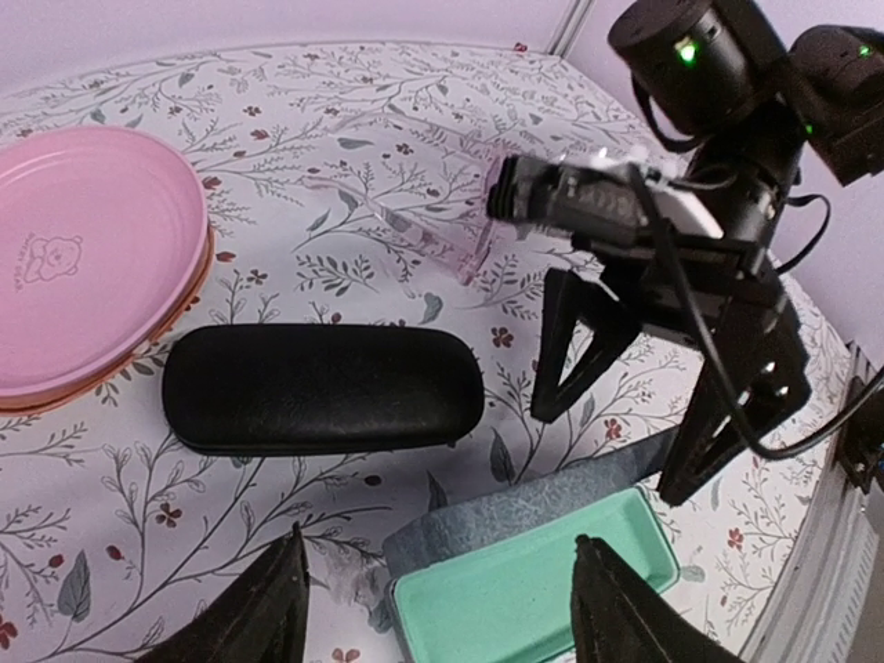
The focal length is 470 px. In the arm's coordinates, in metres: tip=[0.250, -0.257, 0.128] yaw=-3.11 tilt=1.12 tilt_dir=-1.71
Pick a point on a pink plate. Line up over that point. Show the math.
Pink plate: at (102, 206)
Where the gripper would land: (350, 596)
Error right in the image ≈ -0.186 m
Error up in the image ≈ 0.188 m
Image right, in the arm's axes = (cos(yaw), sin(yaw)) = (cos(-3.11), sin(-3.11)) = (-1.000, -0.032)
Image up, in the arm's axes = (-sin(yaw), cos(yaw)) = (0.032, -1.000)
Move = error right × image right + error up × image up = -0.186 × (-1.000, -0.032) + 0.188 × (0.032, -1.000) = (0.192, -0.182) m
Target = tip + move = (0.250, -0.257) + (0.192, -0.182) = (0.442, -0.439) m
Distance to move = √(0.192² + (-0.182)²) = 0.265 m
Lined up before moving (within 0.02 m)? 0.265 ≥ 0.02, so no
